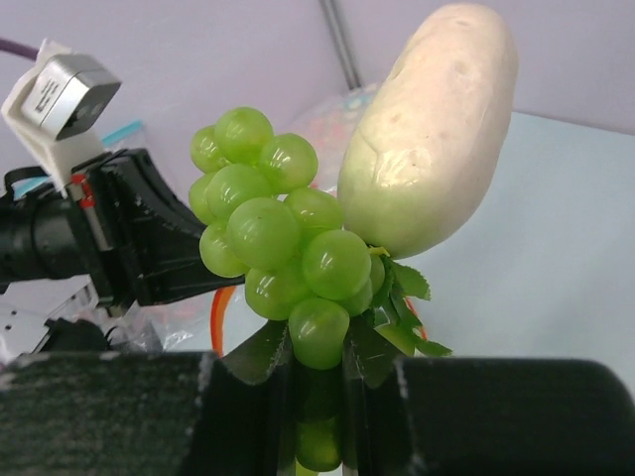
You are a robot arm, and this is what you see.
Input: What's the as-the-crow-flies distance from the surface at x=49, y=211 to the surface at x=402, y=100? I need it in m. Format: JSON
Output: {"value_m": 0.238}
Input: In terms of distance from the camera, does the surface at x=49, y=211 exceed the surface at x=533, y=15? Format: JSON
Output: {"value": false}
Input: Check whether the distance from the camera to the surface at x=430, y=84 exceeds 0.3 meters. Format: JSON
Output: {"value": false}
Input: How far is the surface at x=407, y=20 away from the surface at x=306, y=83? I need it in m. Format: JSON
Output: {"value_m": 0.257}
